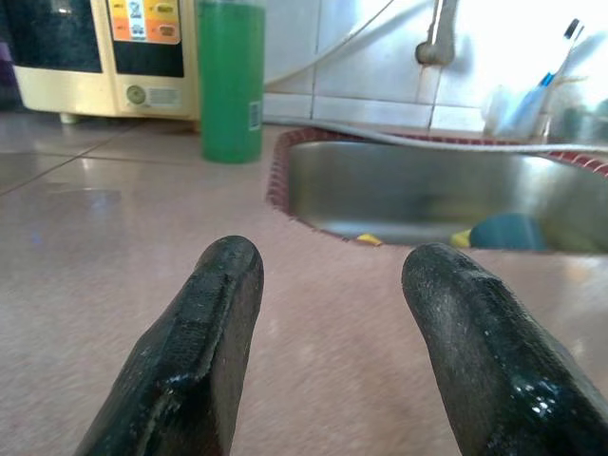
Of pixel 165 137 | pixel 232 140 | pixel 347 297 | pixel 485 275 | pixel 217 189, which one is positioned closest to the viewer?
pixel 485 275

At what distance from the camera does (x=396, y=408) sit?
12.7 centimetres

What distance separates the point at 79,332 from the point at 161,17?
1.097ft

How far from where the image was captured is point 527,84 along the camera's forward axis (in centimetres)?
52.5

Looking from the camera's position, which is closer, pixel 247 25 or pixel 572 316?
pixel 572 316

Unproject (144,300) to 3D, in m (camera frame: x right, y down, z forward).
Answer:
(-0.072, 0.033, 0.169)

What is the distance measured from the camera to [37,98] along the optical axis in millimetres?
404

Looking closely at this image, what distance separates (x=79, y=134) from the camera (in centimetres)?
40.5

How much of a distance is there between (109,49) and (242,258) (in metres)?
0.389

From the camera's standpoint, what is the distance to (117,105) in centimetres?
40.4

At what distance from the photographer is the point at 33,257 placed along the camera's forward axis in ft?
0.637

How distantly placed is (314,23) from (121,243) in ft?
1.477

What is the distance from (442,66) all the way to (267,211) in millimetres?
443

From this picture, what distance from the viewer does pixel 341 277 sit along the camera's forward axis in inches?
7.67

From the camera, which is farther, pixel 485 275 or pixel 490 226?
pixel 490 226

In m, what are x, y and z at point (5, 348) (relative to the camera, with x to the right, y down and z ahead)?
(-0.112, 0.045, 0.141)

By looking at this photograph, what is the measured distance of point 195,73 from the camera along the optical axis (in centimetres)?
39.5

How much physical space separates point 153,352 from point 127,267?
147 mm

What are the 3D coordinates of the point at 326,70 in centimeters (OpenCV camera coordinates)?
(2.8, -22.9, 56.1)

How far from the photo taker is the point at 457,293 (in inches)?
3.06

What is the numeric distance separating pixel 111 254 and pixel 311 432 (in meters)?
0.143

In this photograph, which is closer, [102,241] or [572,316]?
[572,316]

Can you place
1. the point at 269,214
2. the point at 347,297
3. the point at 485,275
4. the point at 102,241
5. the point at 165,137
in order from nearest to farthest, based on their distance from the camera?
the point at 485,275 → the point at 347,297 → the point at 102,241 → the point at 269,214 → the point at 165,137
